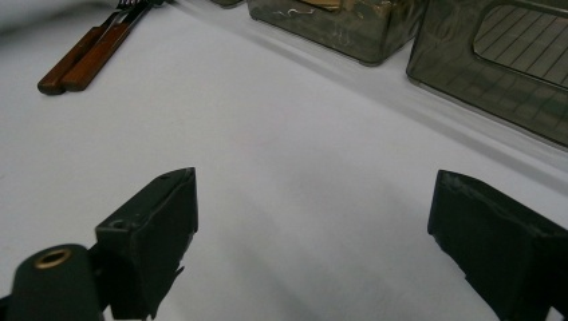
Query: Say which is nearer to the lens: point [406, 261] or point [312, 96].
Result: Point [406, 261]
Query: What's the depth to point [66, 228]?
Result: About 15.3 cm
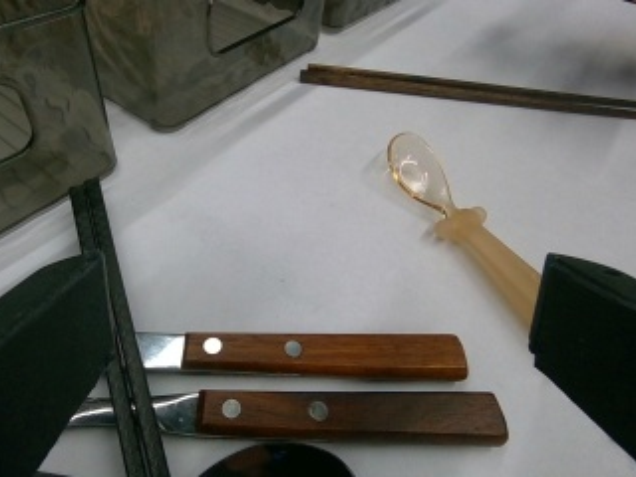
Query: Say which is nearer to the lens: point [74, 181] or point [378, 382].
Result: Point [378, 382]
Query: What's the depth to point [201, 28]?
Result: About 20.3 cm
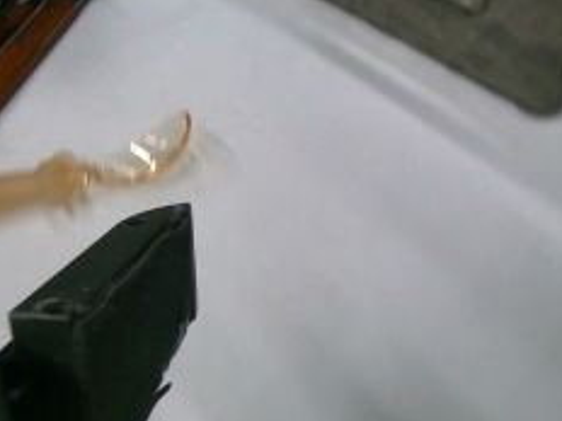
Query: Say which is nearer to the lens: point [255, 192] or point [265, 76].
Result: Point [255, 192]
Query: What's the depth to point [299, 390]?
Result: About 14.8 cm
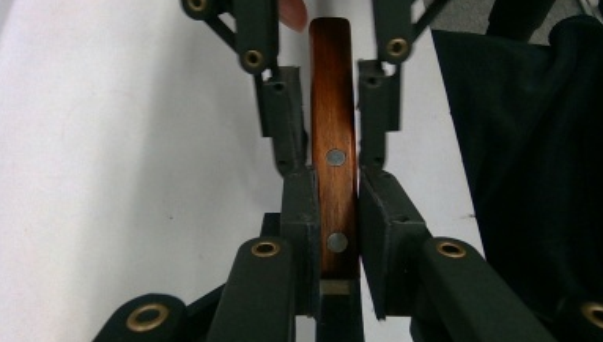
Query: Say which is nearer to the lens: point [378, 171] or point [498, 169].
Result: Point [378, 171]
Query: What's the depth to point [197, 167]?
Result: About 15.9 cm
